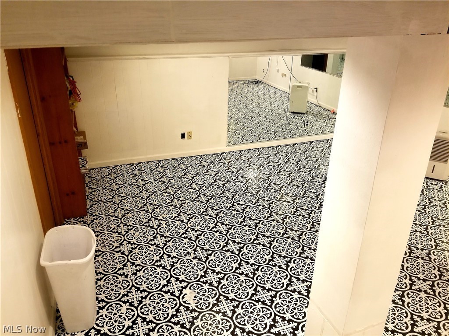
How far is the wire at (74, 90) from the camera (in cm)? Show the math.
Opposite edges: (68, 74), (79, 102)
Real span: about 32.4 cm
Span in the image = sqrt((79 - 68)^2 + (102 - 74)^2) = 30 px
Focal length: about 340 px
Distance from the camera = focal length * real span / span in the image = 340 * 32.4 / 30 = 367.2 cm
